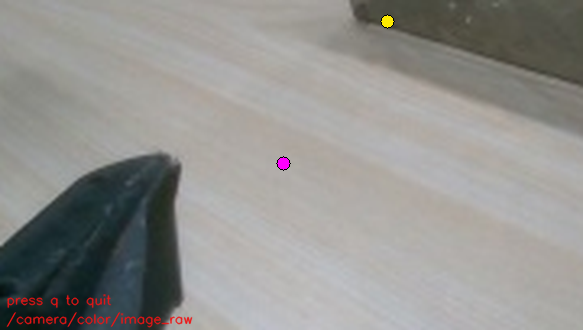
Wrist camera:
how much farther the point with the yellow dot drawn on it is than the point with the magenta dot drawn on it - 47 mm
